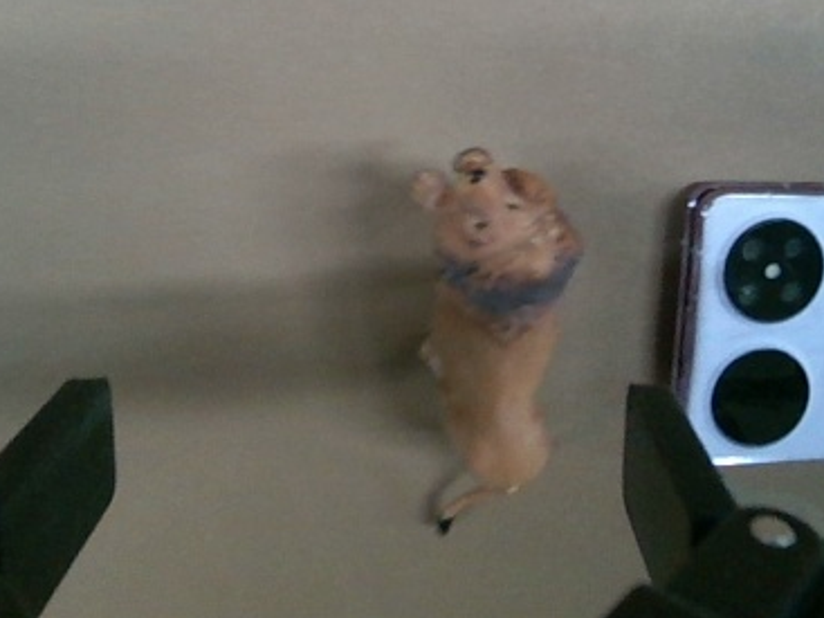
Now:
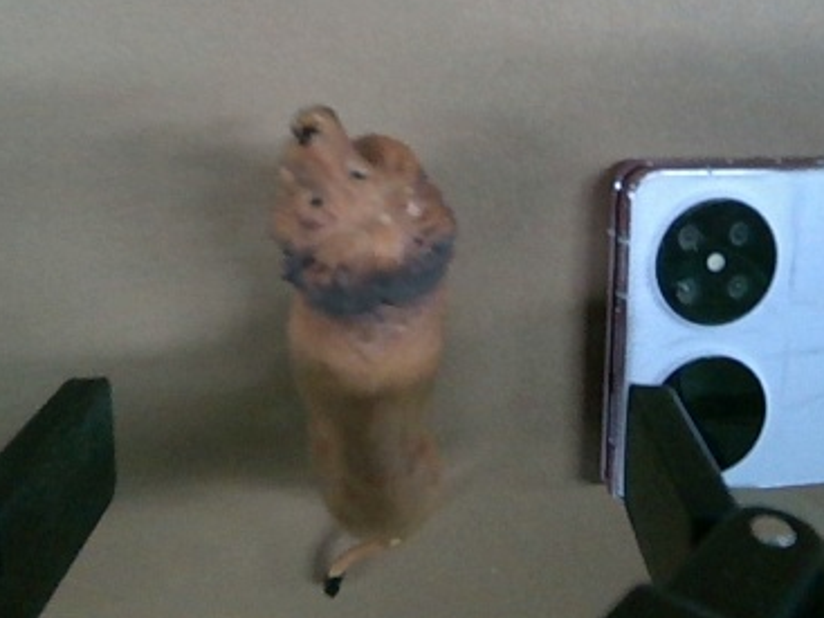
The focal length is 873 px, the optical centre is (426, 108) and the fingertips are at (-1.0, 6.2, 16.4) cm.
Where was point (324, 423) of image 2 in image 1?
[459, 390]
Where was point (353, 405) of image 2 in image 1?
[487, 380]
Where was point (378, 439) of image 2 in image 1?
[504, 407]
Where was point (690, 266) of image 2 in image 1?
[751, 274]
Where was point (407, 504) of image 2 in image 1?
[524, 461]
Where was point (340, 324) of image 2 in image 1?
[487, 318]
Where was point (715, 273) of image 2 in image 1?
[771, 280]
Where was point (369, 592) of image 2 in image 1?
[477, 533]
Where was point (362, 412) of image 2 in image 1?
[494, 385]
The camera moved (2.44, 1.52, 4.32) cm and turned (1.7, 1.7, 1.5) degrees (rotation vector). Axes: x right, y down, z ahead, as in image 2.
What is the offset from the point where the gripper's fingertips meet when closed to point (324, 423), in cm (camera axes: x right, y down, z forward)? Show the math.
In image 1: (459, 390)
Lens distortion: small
With the camera's turn undone = (459, 390) rotated by (-1.7, -1.7, -1.5) degrees = (441, 418)
Disparity in x = 441 - 324 = 117 px
Pixels from centre = 441 - 426 = 15 px
Depth = (focal length · move right - pixels from centre · move ahead) / disparity = (873 · 2.44 - 15 · 4.32) / 117 = (2130.12 - 64.8) / 117 = 2065.32 / 117 = 17.7 cm
Right of the camera = (x - centre x) · depth / focal length = (324 - 426) · 17.7 / 873 = -2.1 cm
Down from the camera = (y - centre y) · depth / focal length = (423 - 108) · 17.7 / 873 = 6.4 cm
Offset = (right, down, depth) - fingertips = (-2.1, 6.4, 17.7) - (-1.0, 6.2, 16.4) = (-1.1, 0.2, 1.3) cm
Between the fingers? maybe
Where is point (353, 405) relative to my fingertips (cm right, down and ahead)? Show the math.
In image 1: (487, 380)
Lens distortion: small
With the camera's turn undone = (487, 380) rotated by (-1.7, -1.7, -1.5) degrees = (469, 407)
Disparity in x = 469 - 353 = 116 px
Pixels from centre = 469 - 426 = 43 px
Depth = (focal length · move right - pixels from centre · move ahead) / disparity = (873 · 2.44 - 43 · 4.32) / 116 = (2130.12 - 185.76) / 116 = 1944.36 / 116 = 16.8 cm
Right of the camera = (x - centre x) · depth / focal length = (353 - 426) · 16.8 / 873 = -1.4 cm
Down from the camera = (y - centre y) · depth / focal length = (405 - 108) · 16.8 / 873 = 5.7 cm
Offset = (right, down, depth) - fingertips = (-1.4, 5.7, 16.8) - (-1.0, 6.2, 16.4) = (-0.4, -0.5, 0.4) cm
Between the fingers? yes
